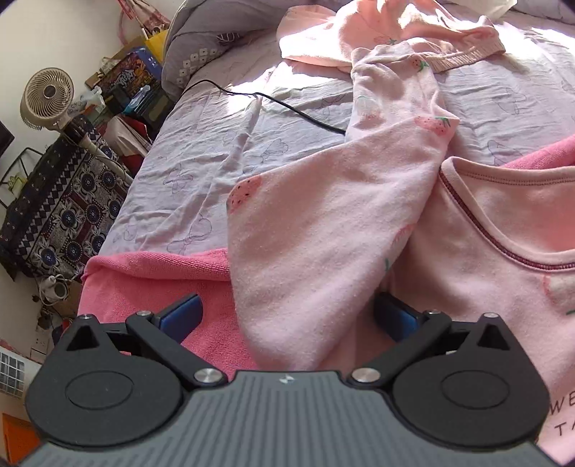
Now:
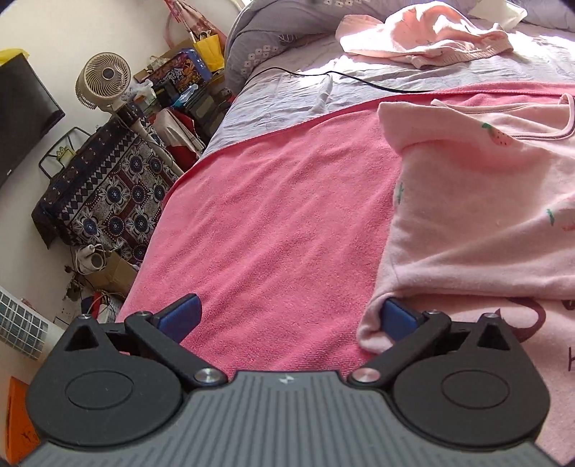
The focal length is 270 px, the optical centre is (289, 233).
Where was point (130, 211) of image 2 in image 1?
[86, 233]
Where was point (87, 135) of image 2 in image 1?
[39, 156]
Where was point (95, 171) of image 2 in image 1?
[47, 197]
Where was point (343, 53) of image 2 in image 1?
[282, 59]
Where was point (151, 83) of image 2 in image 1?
[100, 91]
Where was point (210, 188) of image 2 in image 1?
[109, 294]
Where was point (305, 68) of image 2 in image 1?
[238, 81]
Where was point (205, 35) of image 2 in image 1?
[158, 30]
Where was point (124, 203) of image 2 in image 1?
[79, 226]
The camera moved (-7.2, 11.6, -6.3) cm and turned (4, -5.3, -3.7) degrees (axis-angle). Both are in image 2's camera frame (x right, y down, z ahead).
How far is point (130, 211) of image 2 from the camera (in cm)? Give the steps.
In image 1: (86, 233)
Lens distortion: too large to triangulate
Depth ~ 107.5 cm
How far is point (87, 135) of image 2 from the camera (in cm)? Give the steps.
In image 1: (39, 156)
Lens distortion: too large to triangulate
Depth ~ 108.0 cm
